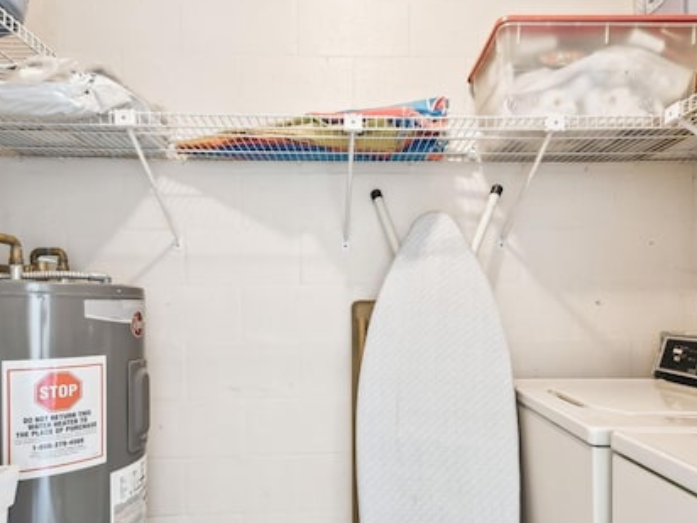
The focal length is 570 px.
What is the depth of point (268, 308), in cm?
155.0
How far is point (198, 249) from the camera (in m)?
1.54
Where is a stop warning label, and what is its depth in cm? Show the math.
Location: (54, 413)
Edges: (41, 476), (66, 357)
Apparent size = √((66 - 41)² + (476 - 357)²) = 122 px
Actual size ≈ 22.9 cm
Depth = focal length × actual size / apparent size = 570 × 22.9 / 122 = 107.0 cm
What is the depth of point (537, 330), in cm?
159.5
